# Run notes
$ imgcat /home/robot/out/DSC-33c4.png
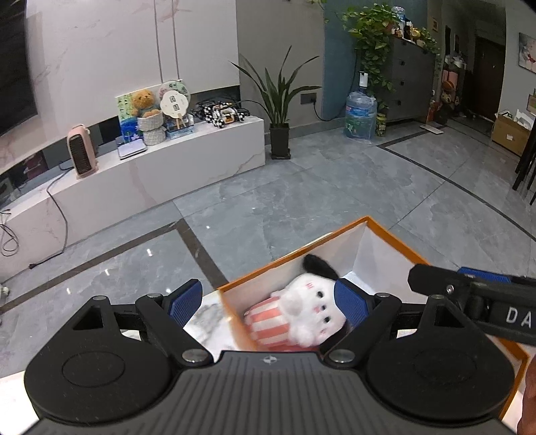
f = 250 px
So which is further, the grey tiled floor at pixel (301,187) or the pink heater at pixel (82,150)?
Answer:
As for the grey tiled floor at pixel (301,187) and the pink heater at pixel (82,150), the farther away is the grey tiled floor.
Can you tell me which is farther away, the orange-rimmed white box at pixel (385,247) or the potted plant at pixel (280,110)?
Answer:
Looking at the orange-rimmed white box at pixel (385,247) and the potted plant at pixel (280,110), the one further back is the potted plant.
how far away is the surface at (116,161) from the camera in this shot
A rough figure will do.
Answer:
Seen from the camera, the surface at (116,161) lies at a depth of 1032 millimeters.
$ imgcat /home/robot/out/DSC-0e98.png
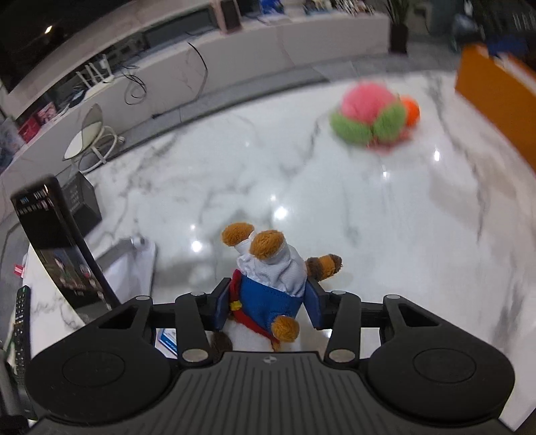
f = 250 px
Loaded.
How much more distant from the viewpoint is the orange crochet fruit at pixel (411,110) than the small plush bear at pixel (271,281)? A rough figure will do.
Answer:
Taking the small plush bear at pixel (271,281) as the reference, the orange crochet fruit at pixel (411,110) is farther away by 156 millimeters.
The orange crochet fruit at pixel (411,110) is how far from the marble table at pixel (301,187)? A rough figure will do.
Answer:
As the crow flies, the marble table at pixel (301,187) to the orange crochet fruit at pixel (411,110) is 199 millimeters.
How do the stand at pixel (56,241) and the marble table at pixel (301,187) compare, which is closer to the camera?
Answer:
For the stand at pixel (56,241) versus the marble table at pixel (301,187), closer to the camera is the stand.
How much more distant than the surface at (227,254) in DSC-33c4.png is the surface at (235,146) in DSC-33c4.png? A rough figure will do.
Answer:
With the surface at (227,254) in DSC-33c4.png set to zero depth, the surface at (235,146) in DSC-33c4.png sits at 382 millimeters.
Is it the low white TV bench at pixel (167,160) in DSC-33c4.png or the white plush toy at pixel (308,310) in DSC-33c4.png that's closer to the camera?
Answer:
Weighing the low white TV bench at pixel (167,160) in DSC-33c4.png against the white plush toy at pixel (308,310) in DSC-33c4.png for camera distance, the nearer is the white plush toy.
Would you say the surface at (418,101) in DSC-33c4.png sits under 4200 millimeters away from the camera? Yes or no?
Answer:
yes
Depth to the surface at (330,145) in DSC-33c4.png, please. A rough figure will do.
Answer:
The surface at (330,145) in DSC-33c4.png appears at a camera distance of 1797 millimeters.
